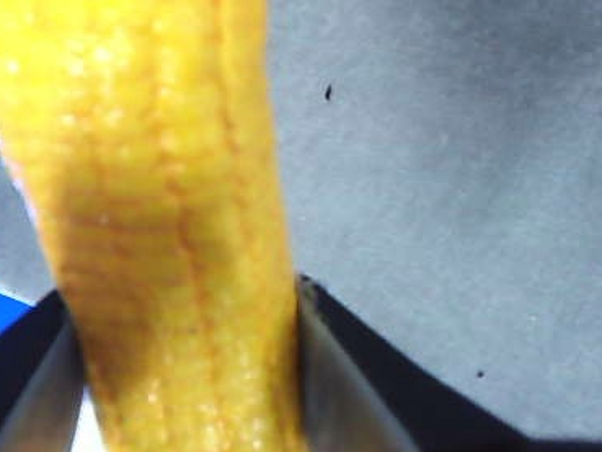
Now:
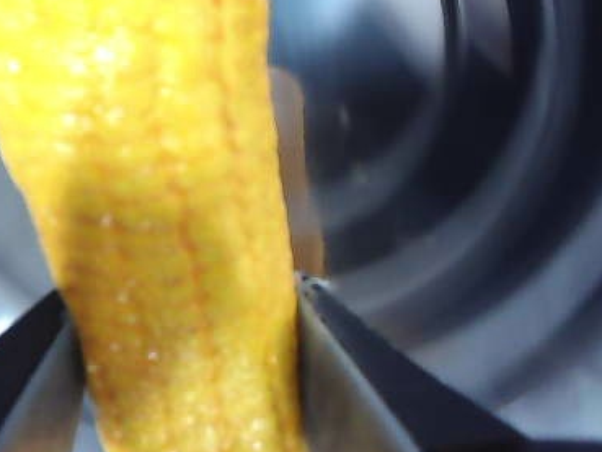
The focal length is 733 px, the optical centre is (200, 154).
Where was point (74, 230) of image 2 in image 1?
moved
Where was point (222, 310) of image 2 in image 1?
moved
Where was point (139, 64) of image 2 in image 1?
moved
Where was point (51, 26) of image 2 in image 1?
moved
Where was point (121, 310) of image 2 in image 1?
moved
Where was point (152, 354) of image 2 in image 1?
moved
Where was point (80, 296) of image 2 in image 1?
moved
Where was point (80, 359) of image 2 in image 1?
on the gripper
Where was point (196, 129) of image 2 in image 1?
moved
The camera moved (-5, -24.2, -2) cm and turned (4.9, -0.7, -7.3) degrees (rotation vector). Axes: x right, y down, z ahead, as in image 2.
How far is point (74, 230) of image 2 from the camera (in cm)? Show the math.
In image 1: it moved, so can't triangulate
Depth by eye ≈ 10.6 cm
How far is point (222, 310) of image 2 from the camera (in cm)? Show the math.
In image 1: it moved, so can't triangulate
Depth by eye ≈ 10.9 cm
